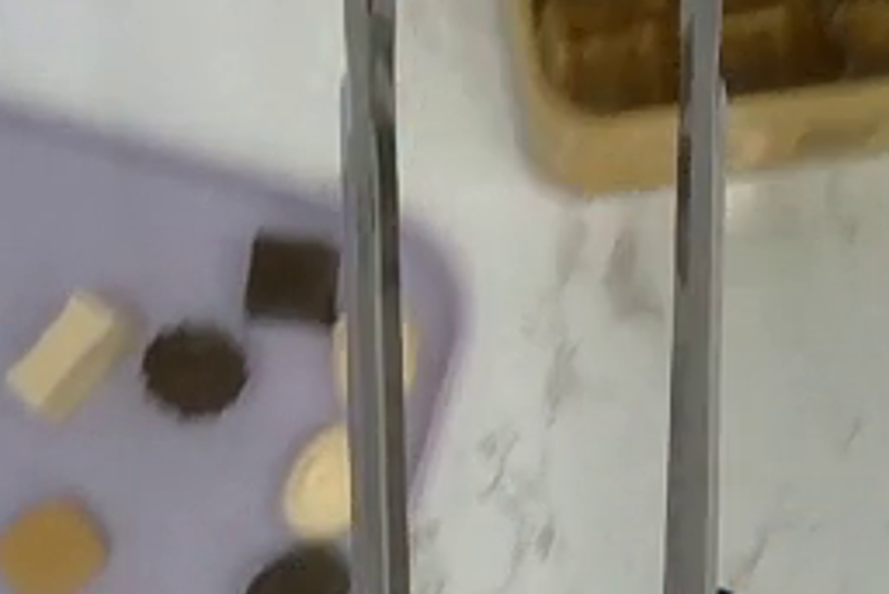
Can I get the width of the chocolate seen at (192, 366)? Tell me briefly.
Just about 0.029 m.

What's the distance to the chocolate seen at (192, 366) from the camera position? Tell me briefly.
It's roughly 0.390 m from the lens.

